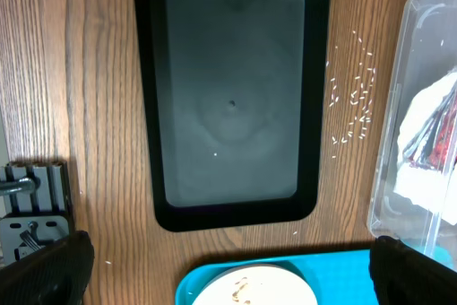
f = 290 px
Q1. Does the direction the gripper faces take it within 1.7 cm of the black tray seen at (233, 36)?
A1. no

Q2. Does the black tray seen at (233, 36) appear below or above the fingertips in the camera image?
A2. above

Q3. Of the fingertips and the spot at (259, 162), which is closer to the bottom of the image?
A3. the fingertips

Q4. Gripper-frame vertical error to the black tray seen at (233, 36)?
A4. 3.9 cm up

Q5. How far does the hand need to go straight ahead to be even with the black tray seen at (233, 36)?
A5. approx. 26.4 cm

